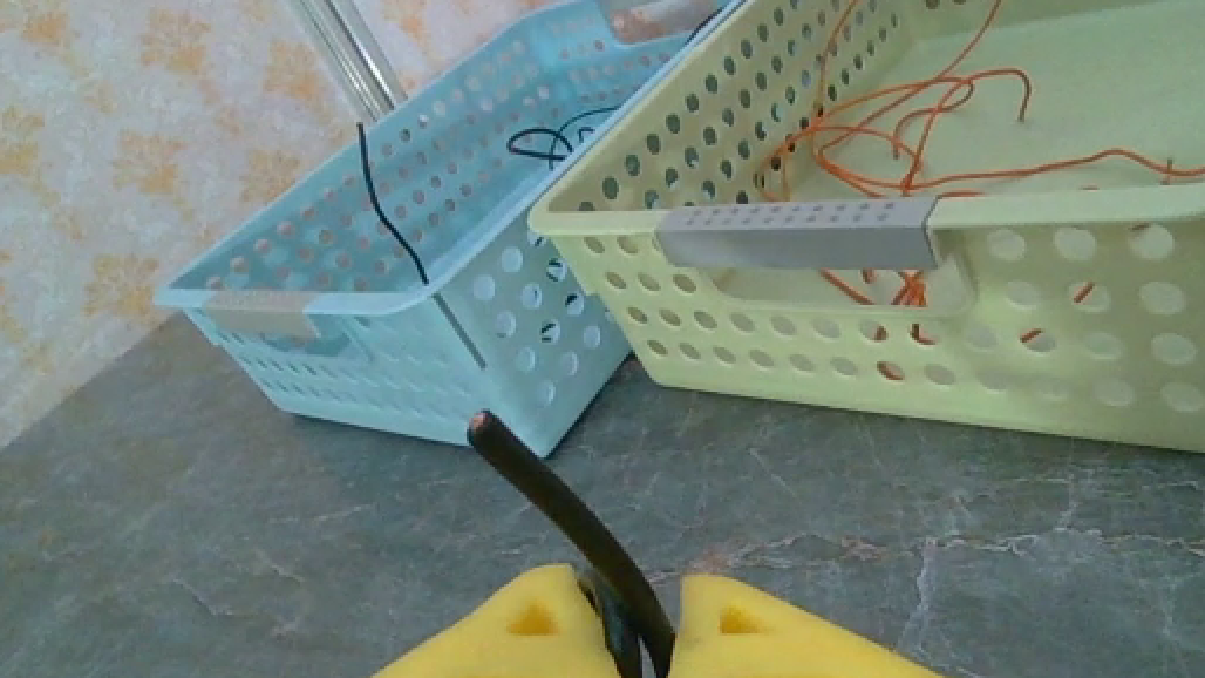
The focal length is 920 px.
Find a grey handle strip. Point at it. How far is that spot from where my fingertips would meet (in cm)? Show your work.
Where the fingertips would meet: at (655, 623), depth ≈ 9.3 cm
Grey handle strip: at (833, 233), depth ≈ 21.6 cm
Forward = object depth − fingertip depth = 21.6 − 9.3 = 12.3 cm
Right of the fingertips ≈ 4.2 cm
Down from the fingertips ≈ -4.6 cm
Total distance = √(forward² + right² + down²) = √(12.3² + 4.2² + (-4.6)²) = 13.8 cm
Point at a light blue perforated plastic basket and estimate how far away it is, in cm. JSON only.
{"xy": [310, 296], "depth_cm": 31.7}
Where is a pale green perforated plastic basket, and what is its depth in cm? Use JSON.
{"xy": [1135, 22], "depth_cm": 40.3}
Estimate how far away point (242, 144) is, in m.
0.729
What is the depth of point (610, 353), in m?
0.348
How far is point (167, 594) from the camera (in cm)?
36.4
